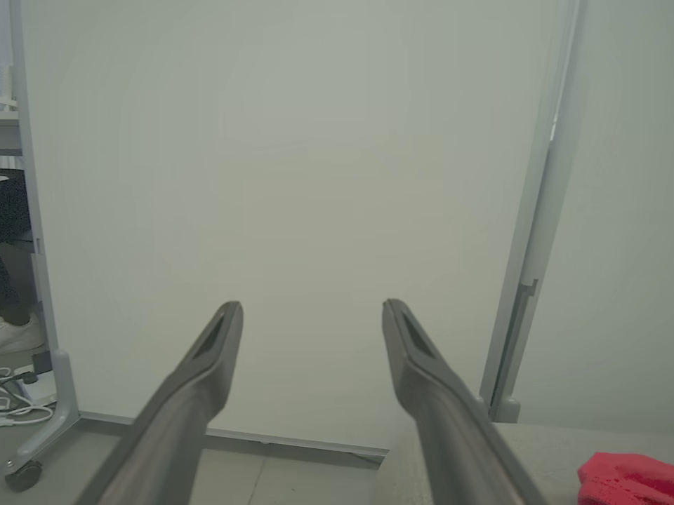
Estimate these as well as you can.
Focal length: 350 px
the surface at x=82, y=320 depth: 0.728 m.
depth at the surface at x=57, y=186: 0.659 m.
camera-to-surface at x=569, y=306 distance: 0.720 m.
